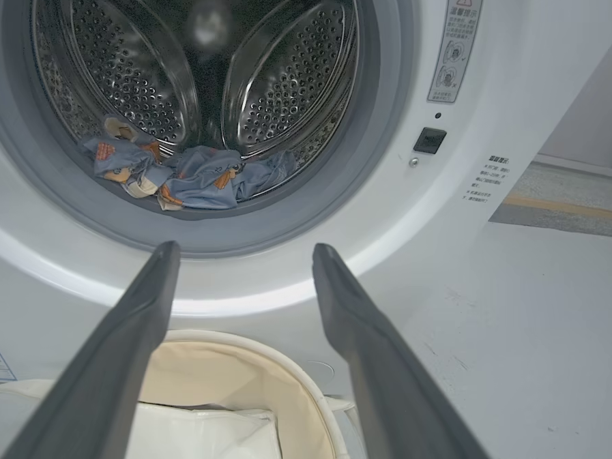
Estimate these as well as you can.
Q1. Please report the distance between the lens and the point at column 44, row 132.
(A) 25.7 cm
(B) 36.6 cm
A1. (A)

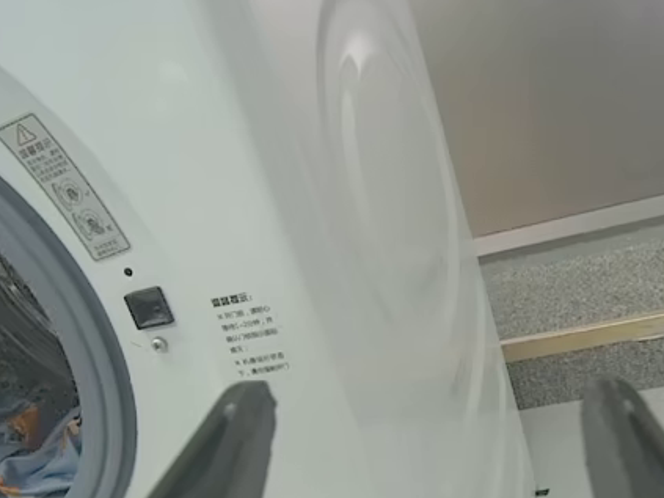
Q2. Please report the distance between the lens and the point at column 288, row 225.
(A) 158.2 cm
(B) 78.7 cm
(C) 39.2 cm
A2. (C)

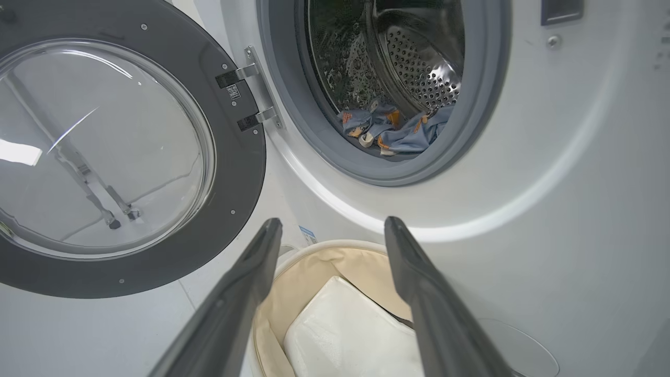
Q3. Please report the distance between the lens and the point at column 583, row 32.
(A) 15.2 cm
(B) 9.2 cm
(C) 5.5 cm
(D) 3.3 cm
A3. (A)

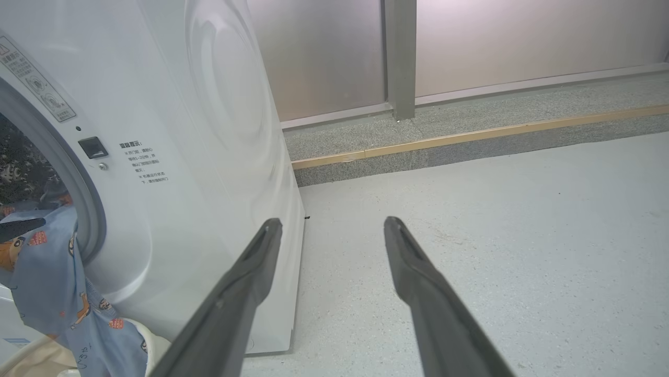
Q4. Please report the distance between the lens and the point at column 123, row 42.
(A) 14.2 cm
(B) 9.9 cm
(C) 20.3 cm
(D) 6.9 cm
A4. (C)

